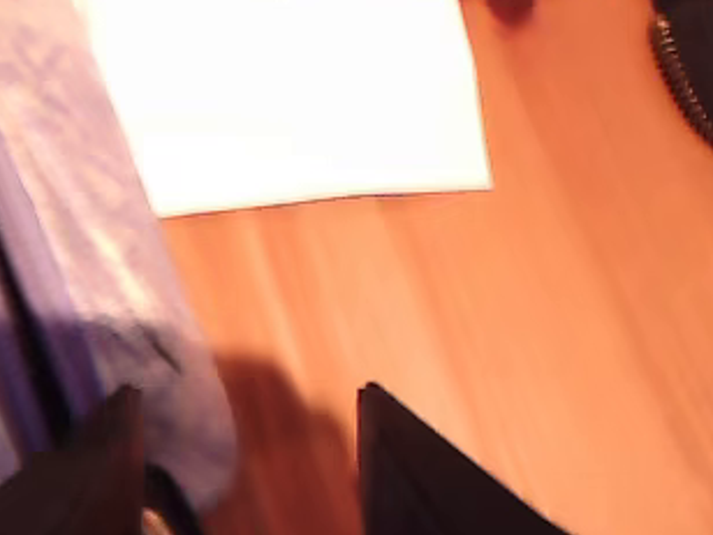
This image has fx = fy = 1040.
Tell me how far it is between the spot at pixel 711,316 and the spot at pixel 637,383. (Unit: millimeters)

26mm.

Say the depth of the spot at pixel 711,316. (Unit: millimeters)

267mm.

I need to know: is the spot at pixel 644,121 over 100mm from the camera? (yes/no)

Yes.

Please determine how far apart the spot at pixel 644,121 and the spot at pixel 621,22 are. (Unit: millimeters)

29mm.

For this image, determine the depth of the spot at pixel 621,22. (Unit: millimeters)

287mm.

